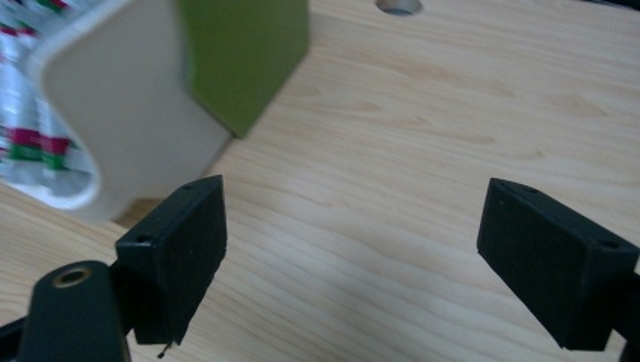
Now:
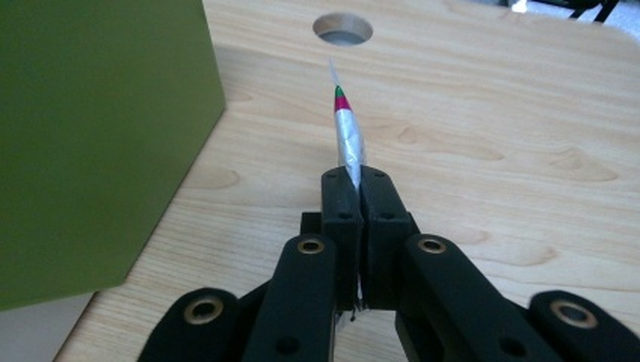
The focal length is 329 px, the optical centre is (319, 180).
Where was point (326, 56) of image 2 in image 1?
[384, 22]
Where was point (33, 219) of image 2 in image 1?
[224, 65]
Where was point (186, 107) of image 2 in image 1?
[290, 36]
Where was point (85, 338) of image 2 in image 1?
[223, 162]
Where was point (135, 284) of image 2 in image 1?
[250, 139]
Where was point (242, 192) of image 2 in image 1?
[319, 99]
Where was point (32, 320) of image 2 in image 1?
[207, 131]
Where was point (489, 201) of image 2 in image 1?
[497, 120]
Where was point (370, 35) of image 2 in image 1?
[420, 10]
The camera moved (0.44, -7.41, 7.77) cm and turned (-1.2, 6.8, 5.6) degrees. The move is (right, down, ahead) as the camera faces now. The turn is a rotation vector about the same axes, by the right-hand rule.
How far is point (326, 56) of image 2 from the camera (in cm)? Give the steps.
Same point in image 1: (384, 22)
Lens distortion: small
With the camera's turn undone = (384, 22) rotated by (1.2, -6.8, -5.6) degrees = (329, 12)
Parallax in y = 12 - 56 = -44 px
Pixels from centre = 12 - 180 = -168 px
Depth = (focal length * move down - pixels from centre * move ahead) / parallax = (329 * (-7.41) - (-168) * 7.77) / (-44) = (-2437.89 - (-1305.36)) / (-44) = -1132.53 / (-44) = 25.7 cm
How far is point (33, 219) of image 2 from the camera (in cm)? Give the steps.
Same point in image 1: (224, 65)
Lens distortion: small
With the camera's turn undone = (224, 65) rotated by (1.2, -6.8, -5.6) degrees = (167, 64)
Parallax in y = 64 - 219 = -155 px
Pixels from centre = 64 - 180 = -116 px
Depth = (focal length * move down - pixels from centre * move ahead) / parallax = (329 * (-7.41) - (-116) * 7.77) / (-155) = (-2437.89 - (-901.32)) / (-155) = -1536.57 / (-155) = 9.9 cm
